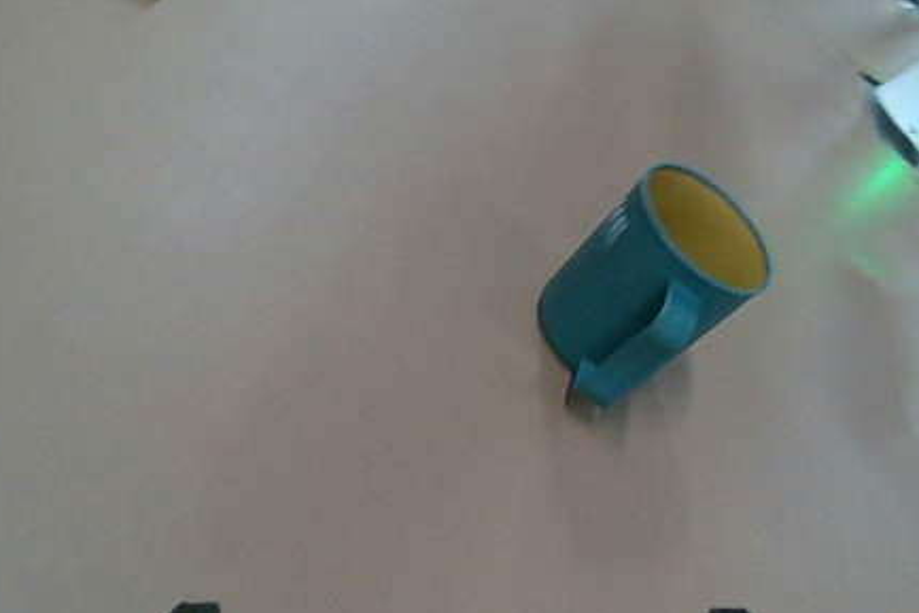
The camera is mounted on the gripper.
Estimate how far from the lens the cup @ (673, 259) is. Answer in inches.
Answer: Roughly 14.3 inches from the viewpoint.
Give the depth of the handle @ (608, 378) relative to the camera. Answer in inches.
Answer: About 15.4 inches from the camera.
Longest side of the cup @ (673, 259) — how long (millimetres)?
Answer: Approximately 117 millimetres.
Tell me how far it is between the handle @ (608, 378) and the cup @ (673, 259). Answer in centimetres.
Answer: Looks like 6.6 centimetres.
